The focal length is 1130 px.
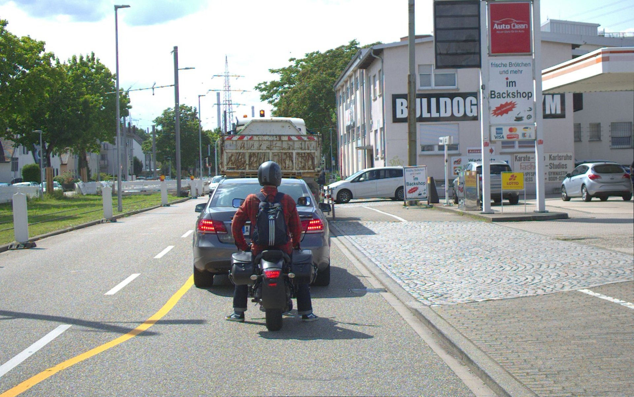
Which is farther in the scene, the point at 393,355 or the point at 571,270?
the point at 571,270

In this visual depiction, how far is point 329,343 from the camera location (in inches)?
411

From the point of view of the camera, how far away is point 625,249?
1971cm

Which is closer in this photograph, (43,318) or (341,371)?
(341,371)

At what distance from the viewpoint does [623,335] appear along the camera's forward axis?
398 inches

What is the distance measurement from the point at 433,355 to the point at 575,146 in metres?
48.3

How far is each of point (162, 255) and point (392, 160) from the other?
37.7 m

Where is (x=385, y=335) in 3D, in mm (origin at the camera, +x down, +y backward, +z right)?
(1344, -10867, 674)

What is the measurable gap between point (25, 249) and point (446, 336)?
52.5ft

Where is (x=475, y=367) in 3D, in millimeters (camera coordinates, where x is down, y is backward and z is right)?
(1356, -8928, 1271)

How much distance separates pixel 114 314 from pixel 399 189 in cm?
4081

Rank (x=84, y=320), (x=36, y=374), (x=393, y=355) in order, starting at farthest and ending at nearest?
(x=84, y=320)
(x=393, y=355)
(x=36, y=374)

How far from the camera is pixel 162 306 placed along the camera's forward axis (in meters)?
13.3

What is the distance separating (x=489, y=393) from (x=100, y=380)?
114 inches

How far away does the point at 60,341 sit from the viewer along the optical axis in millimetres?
10498

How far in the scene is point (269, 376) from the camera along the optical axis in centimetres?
875

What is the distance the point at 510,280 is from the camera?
50.3 ft

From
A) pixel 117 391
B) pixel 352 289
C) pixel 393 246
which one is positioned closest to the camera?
pixel 117 391

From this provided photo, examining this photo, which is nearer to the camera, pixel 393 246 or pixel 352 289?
pixel 352 289

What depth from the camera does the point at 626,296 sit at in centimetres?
1291

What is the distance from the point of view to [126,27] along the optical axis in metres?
47.9

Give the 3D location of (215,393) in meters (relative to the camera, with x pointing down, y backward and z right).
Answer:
(1.40, -8.00, -0.70)

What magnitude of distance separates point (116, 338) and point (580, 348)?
431cm
